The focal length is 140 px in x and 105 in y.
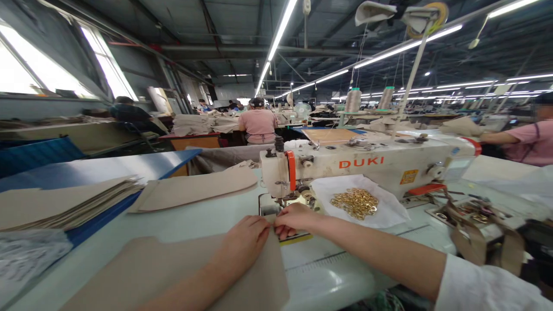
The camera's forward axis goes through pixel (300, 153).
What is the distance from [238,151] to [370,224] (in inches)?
37.72

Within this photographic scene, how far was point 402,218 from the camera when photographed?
0.308 metres

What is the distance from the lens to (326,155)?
0.880ft

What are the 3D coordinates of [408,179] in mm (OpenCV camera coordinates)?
(277, 89, 356)

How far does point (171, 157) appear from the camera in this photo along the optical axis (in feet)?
7.828

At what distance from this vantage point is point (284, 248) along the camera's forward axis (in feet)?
0.872

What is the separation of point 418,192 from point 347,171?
23.5 centimetres

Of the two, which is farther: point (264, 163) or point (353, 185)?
point (353, 185)

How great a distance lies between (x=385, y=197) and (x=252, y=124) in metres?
1.511

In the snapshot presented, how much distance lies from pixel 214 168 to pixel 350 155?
1102 millimetres

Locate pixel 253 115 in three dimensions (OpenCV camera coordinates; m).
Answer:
(-0.518, -0.551, 1.526)

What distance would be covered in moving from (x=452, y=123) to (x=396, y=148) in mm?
1427

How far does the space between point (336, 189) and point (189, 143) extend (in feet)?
5.700

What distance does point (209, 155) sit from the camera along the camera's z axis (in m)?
0.994

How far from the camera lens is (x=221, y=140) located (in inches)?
62.33

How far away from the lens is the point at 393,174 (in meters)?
0.350

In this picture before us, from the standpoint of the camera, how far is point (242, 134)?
79.27 inches

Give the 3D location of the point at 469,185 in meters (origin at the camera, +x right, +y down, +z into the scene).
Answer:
(0.577, 0.149, 0.475)

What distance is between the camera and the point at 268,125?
1579 millimetres
